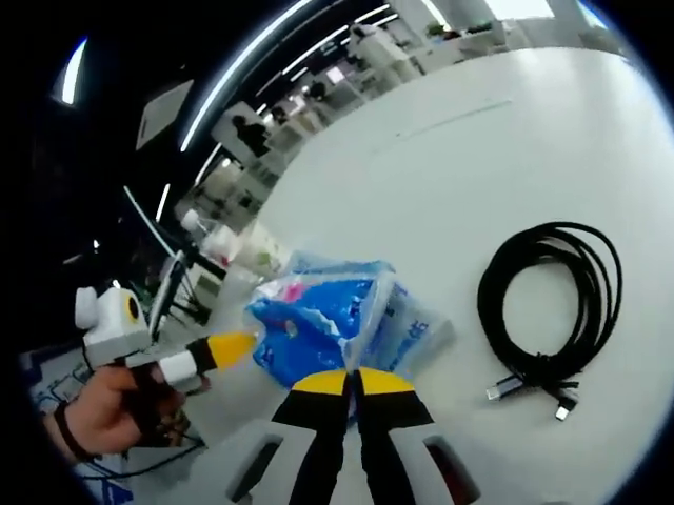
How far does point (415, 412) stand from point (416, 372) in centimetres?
7.9

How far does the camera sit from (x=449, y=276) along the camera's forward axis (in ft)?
0.536

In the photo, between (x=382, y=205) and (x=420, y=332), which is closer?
(x=420, y=332)

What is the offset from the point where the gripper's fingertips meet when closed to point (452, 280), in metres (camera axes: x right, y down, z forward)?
(0.070, -0.041, 0.032)

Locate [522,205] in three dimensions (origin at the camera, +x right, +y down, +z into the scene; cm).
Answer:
(15.3, -4.9, 14.6)

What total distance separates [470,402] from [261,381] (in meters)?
0.224

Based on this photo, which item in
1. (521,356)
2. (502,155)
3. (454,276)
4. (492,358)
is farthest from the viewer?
(502,155)

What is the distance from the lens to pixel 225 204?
372.7cm

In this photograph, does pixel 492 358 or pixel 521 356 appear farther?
pixel 492 358

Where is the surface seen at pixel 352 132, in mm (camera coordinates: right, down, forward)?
(14, -393, 590)

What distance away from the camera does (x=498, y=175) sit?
7.04 inches

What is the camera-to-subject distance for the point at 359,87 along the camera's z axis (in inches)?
88.99

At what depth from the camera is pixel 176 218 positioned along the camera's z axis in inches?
142.47

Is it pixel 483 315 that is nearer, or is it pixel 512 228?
pixel 483 315

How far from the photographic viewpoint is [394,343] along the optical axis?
5.96 inches

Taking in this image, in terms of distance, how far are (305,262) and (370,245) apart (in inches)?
3.29

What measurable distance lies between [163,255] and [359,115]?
0.784 m

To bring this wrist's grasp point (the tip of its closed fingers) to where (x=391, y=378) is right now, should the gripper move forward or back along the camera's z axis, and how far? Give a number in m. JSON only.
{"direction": "back", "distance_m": 0.037}

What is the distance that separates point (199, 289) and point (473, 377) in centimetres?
202.5

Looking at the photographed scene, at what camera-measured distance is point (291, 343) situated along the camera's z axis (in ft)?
0.512

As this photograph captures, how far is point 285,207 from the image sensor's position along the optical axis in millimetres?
518

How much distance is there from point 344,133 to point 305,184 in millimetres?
265

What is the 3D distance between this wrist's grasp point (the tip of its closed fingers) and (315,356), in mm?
34

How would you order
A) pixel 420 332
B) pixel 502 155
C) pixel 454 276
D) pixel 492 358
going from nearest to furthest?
pixel 492 358
pixel 420 332
pixel 454 276
pixel 502 155

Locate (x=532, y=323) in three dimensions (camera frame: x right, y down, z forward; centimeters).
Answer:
(11.8, 3.9, 10.2)

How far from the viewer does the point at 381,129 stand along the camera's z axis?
45.0 cm

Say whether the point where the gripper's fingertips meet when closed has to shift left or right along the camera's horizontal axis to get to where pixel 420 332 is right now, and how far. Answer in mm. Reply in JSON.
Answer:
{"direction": "right", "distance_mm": 38}
